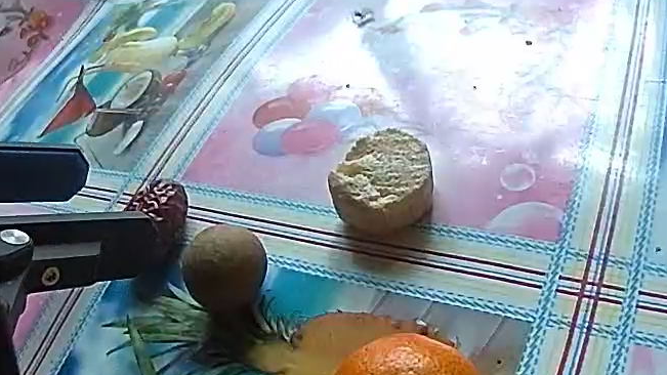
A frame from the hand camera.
The real-world width of the pale cut round @ (382, 176) is close to 2.8 cm.
The pale cut round @ (382, 176) sits 16.6 cm from the camera.
The depth at the brown round fruit @ (223, 263) is 15.5 cm.
